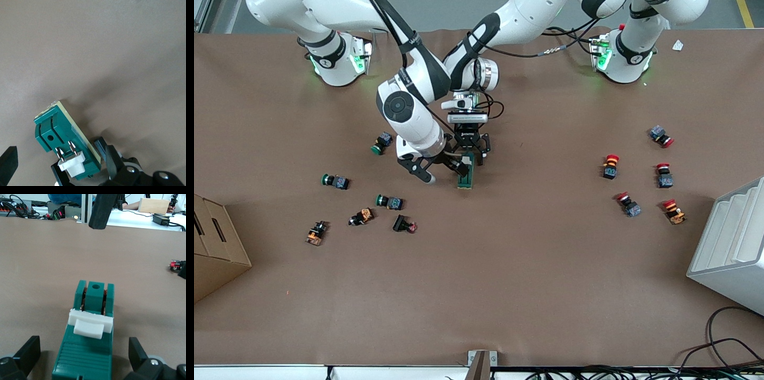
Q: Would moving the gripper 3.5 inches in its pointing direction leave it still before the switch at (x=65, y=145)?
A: no
